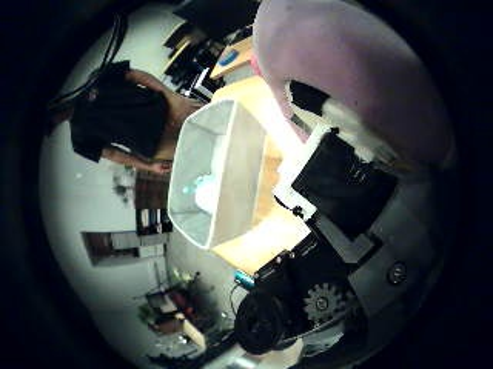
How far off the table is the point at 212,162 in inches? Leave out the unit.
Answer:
0.6
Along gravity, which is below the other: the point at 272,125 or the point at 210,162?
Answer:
point at 272,125
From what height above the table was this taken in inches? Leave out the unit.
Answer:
11.9
